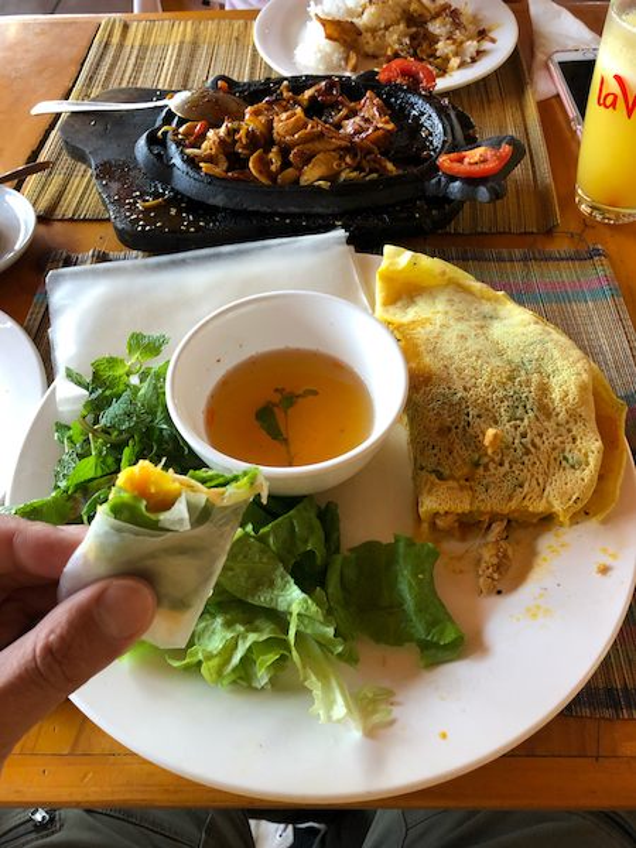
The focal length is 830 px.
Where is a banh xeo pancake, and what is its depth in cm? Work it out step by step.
Pixel: (498, 407)
Edges: (393, 246), (566, 523)
Size in pixels = sqrt((566 - 393)^2 + (523 - 246)^2) = 327 px
Physical size: about 14.9 cm
Distance = focal length * physical size / size in pixels = 830 * 14.9 / 327 = 37.8 cm
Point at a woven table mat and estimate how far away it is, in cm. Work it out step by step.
Pixel: (240, 61)
Edges: (75, 91), (546, 150)
Size in pixels = sqrt((546 - 75)^2 + (150 - 91)^2) = 475 px
Physical size: about 36.1 cm
Distance = focal length * physical size / size in pixels = 830 * 36.1 / 475 = 63.1 cm
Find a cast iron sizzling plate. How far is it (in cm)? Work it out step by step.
Pixel: (404, 153)
Edges: (139, 161), (523, 147)
Size in pixels = sqrt((523 - 139)^2 + (161 - 147)^2) = 384 px
Physical size: about 23.3 cm
Distance = focal length * physical size / size in pixels = 830 * 23.3 / 384 = 50.4 cm
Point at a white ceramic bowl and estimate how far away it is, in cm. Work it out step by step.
Pixel: (276, 334)
Edges: (168, 371), (406, 373)
Size in pixels = sqrt((406 - 168)^2 + (373 - 371)^2) = 238 px
Physical size: about 11.2 cm
Distance = focal length * physical size / size in pixels = 830 * 11.2 / 238 = 39.1 cm
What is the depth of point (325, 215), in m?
0.489
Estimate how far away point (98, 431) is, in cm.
37.0
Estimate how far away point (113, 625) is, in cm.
28.3
